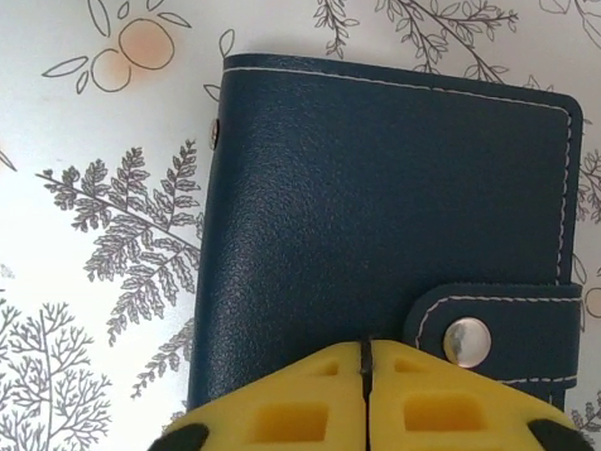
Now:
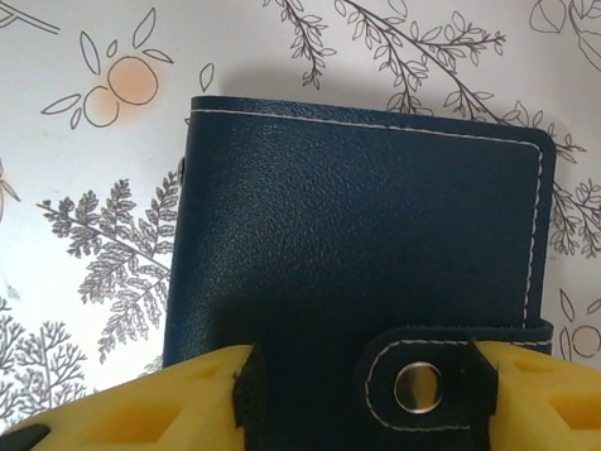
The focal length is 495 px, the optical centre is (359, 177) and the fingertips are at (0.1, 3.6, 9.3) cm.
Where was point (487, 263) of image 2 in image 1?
[524, 220]
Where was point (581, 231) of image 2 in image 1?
[590, 198]
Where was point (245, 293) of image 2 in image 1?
[289, 256]
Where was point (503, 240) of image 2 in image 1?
[536, 199]
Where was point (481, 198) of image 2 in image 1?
[516, 158]
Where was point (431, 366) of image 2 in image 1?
[478, 322]
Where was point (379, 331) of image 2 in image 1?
[427, 288]
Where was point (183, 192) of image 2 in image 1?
[217, 155]
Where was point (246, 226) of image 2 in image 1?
[290, 186]
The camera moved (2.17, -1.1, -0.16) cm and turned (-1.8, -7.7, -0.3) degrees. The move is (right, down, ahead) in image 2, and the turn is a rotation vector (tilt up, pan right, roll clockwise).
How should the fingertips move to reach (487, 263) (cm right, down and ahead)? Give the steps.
In image 1: (524, 220)
Lens distortion: small
With the camera's turn undone = (524, 220) rotated by (1.8, 7.7, 0.3) degrees = (601, 207)
Shift in x = 601 - 487 = 114 px
Pixels from centre = 601 - 359 = 242 px
Depth = (focal length × move right - pixels from centre × move ahead) / shift = (495 × 2.17 - 242 × (-0.16)) / 114 = (1074.15 - (-38.72)) / 114 = 1112.87 / 114 = 9.8 cm
Right of the camera = (x - centre x) × depth / focal length = (487 - 359) × 9.8 / 495 = 2.5 cm
Down from the camera = (y - centre y) × depth / focal length = (263 - 177) × 9.8 / 495 = 1.7 cm
From the fingertips = (right, down, depth) - fingertips = (2.5, 1.7, 9.8) - (0.1, 3.6, 9.3) = (2.4, -1.9, 0.5) cm
Would closing now pinch that exact spot? maybe
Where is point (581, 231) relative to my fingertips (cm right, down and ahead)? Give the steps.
In image 1: (590, 198)
Lens distortion: small
With the camera's turn undone = (590, 198) rotated by (1.8, 7.7, 0.3) degrees = (677, 185)
Shift in x = 677 - 581 = 96 px
Pixels from centre = 677 - 359 = 318 px
Depth = (focal length × move right - pixels from centre × move ahead) / shift = (495 × 2.17 - 318 × (-0.16)) / 96 = (1074.15 - (-50.88)) / 96 = 1125.03 / 96 = 11.7 cm
Right of the camera = (x - centre x) × depth / focal length = (581 - 359) × 11.7 / 495 = 5.2 cm
Down from the camera = (y - centre y) × depth / focal length = (231 - 177) × 11.7 / 495 = 1.3 cm
From the fingertips = (right, down, depth) - fingertips = (5.2, 1.3, 11.7) - (0.1, 3.6, 9.3) = (5.1, -2.3, 2.4) cm
Would closing now pinch that exact spot? no
